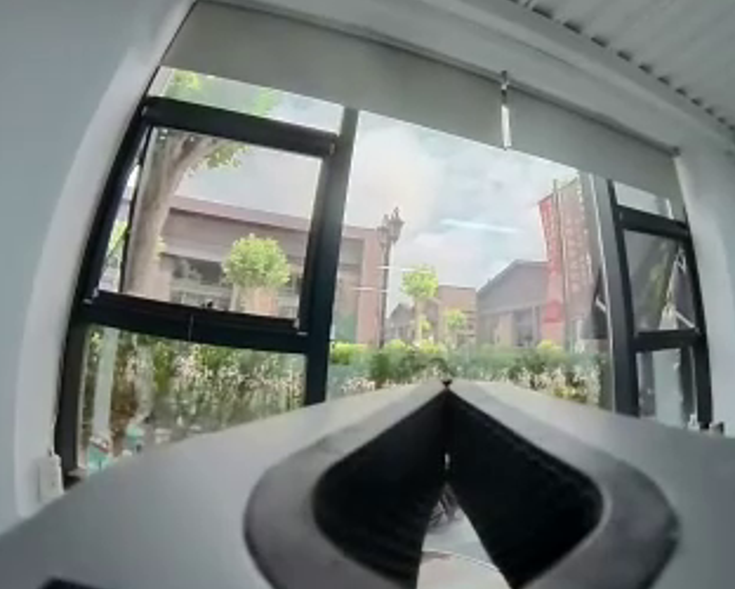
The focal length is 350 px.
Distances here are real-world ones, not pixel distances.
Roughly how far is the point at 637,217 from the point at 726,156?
139.0 cm

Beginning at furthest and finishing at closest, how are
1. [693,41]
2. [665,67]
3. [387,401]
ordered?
[665,67] > [693,41] > [387,401]

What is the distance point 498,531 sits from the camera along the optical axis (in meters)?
0.08

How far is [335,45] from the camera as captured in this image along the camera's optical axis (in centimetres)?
143.6

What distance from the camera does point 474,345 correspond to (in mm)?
1545

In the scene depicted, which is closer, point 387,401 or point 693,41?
point 387,401

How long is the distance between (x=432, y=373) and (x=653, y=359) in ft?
5.08

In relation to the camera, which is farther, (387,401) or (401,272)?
(401,272)

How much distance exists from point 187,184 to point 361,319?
89.2 cm

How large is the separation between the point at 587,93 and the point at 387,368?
1.93m

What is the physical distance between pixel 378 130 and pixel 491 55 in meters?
0.78

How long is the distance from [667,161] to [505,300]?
188.4 cm

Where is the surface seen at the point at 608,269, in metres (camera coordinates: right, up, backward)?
(1.363, 0.084, -1.743)

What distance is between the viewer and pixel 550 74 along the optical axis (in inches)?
60.86

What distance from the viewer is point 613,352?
171.0 centimetres

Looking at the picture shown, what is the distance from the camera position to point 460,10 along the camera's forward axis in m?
1.33

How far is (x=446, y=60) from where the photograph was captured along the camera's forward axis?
154.3 cm

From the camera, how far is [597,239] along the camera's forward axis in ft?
5.84

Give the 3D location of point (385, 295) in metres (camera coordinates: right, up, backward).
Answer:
(0.070, -0.006, -1.464)

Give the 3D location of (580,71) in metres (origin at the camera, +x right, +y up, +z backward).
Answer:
(1.233, 1.269, -1.548)

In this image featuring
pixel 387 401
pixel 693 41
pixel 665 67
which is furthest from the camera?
pixel 665 67

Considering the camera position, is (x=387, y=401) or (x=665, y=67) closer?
(x=387, y=401)

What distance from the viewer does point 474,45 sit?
1459mm
